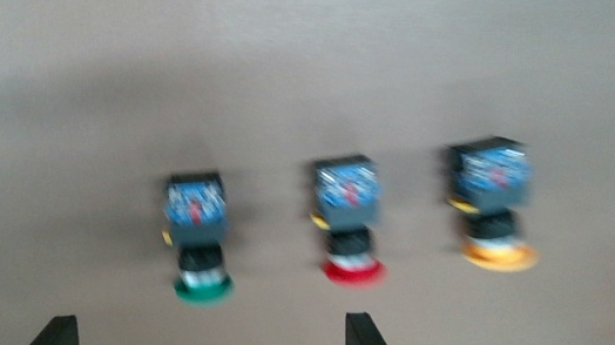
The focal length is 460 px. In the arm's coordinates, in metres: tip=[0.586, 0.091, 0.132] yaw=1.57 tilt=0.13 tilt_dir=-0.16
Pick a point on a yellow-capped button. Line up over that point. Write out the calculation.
Yellow-capped button: at (494, 202)
Spot straight below the gripper: (225, 213)
Error right in the picture ≈ 0.160 m
Error up in the picture ≈ 0.005 m
Picture right, in the arm's axes = (cos(yaw), sin(yaw)) = (cos(1.57), sin(1.57)) = (0.001, 1.000)
Picture up, in the arm's axes = (-sin(yaw), cos(yaw)) = (-1.000, 0.001)
Move = error right × picture right + error up × picture up = 0.160 × (0.001, 1.000) + 0.005 × (-1.000, 0.001) = (-0.005, 0.160) m
Target = tip + move = (0.586, 0.091) + (-0.005, 0.160) = (0.581, 0.251) m
Distance to move = √((-0.005)² + 0.160²) = 0.160 m
Lined up before moving (within 0.02 m)? 0.160 ≥ 0.02, so no
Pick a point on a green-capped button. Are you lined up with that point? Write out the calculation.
Green-capped button: at (198, 237)
Spot straight below the gripper: (225, 213)
Error right in the picture ≈ -0.016 m
Error up in the picture ≈ -0.013 m
Picture right, in the arm's axes = (cos(yaw), sin(yaw)) = (cos(1.57), sin(1.57)) = (0.001, 1.000)
Picture up, in the arm's axes = (-sin(yaw), cos(yaw)) = (-1.000, 0.001)
Move = error right × picture right + error up × picture up = -0.016 × (0.001, 1.000) + (-0.013) × (-1.000, 0.001) = (0.013, -0.016) m
Target = tip + move = (0.586, 0.091) + (0.013, -0.016) = (0.599, 0.075) m
Distance to move = √(0.013² + (-0.016)²) = 0.021 m
Lined up (within 0.02 m)? 0.021 ≥ 0.02, so no
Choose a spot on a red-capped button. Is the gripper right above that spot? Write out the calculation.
Red-capped button: at (349, 220)
Spot straight below the gripper: (225, 213)
Error right in the picture ≈ 0.074 m
Error up in the picture ≈ -0.005 m
Picture right, in the arm's axes = (cos(yaw), sin(yaw)) = (cos(1.57), sin(1.57)) = (0.001, 1.000)
Picture up, in the arm's axes = (-sin(yaw), cos(yaw)) = (-1.000, 0.001)
Move = error right × picture right + error up × picture up = 0.074 × (0.001, 1.000) + (-0.005) × (-1.000, 0.001) = (0.005, 0.074) m
Target = tip + move = (0.586, 0.091) + (0.005, 0.074) = (0.591, 0.165) m
Distance to move = √(0.005² + 0.074²) = 0.074 m
Lined up (within 0.02 m)? 0.074 ≥ 0.02, so no
